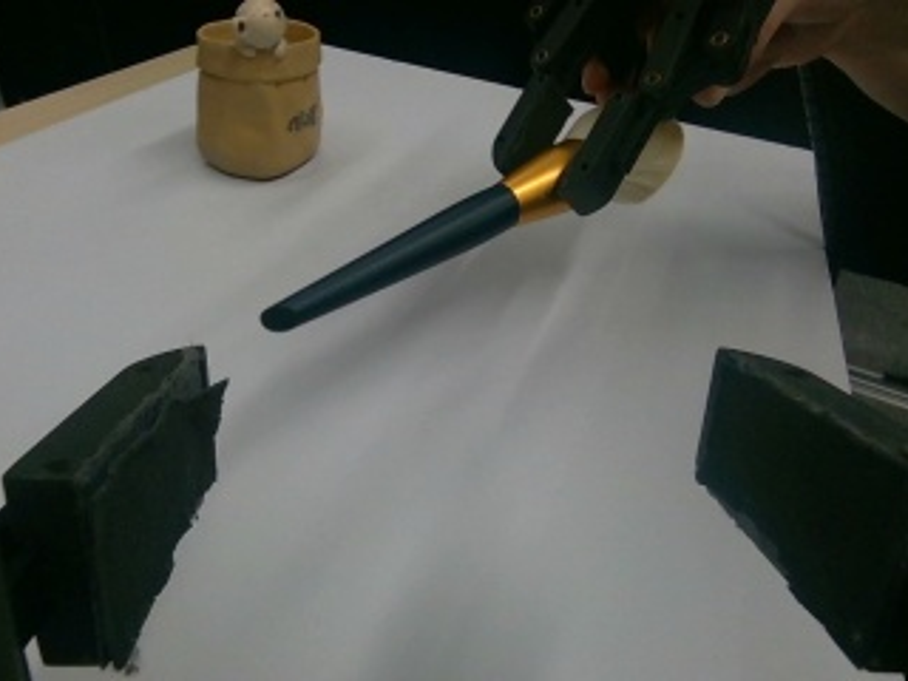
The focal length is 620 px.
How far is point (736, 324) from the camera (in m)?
0.32
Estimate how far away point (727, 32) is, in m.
0.20
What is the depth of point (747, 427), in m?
0.09
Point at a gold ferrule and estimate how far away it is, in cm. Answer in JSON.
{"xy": [529, 183], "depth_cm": 22.4}
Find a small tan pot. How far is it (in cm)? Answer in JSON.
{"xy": [259, 92], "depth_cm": 35.1}
